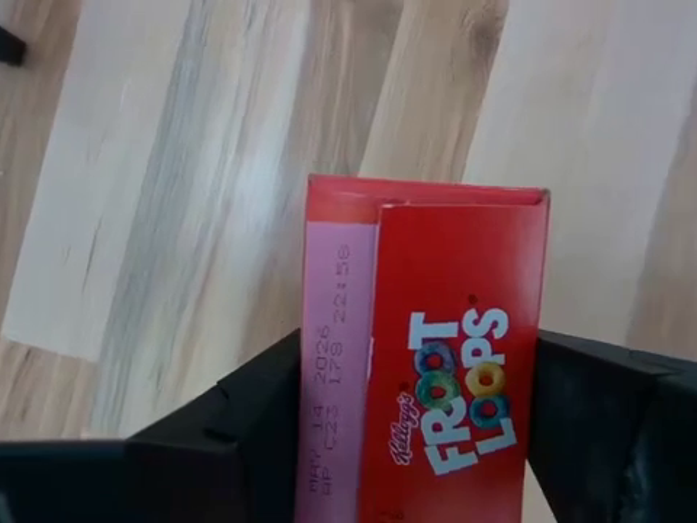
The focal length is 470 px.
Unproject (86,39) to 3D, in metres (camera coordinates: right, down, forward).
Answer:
(-0.120, -0.102, 0.218)

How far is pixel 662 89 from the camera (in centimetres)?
22.8

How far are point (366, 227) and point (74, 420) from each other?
20.0 cm

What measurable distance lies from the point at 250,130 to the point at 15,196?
0.111 metres

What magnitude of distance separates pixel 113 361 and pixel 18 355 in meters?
0.043

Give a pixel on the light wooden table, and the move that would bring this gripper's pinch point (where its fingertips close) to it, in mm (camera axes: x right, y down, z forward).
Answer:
(153, 189), offset (-102, -53, 109)

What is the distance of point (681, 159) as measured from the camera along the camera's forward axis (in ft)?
0.751

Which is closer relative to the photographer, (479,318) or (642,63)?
(479,318)

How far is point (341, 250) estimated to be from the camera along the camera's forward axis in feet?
0.274

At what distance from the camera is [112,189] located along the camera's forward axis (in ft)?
0.713

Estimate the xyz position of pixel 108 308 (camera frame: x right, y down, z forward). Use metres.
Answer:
(-0.110, 0.022, 0.217)

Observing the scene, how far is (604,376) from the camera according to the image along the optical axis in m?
0.070

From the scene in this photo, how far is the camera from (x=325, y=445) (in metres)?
0.082

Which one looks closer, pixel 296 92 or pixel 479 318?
pixel 479 318

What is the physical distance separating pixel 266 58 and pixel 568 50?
0.146m

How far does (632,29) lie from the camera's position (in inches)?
8.95

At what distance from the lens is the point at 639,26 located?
227mm
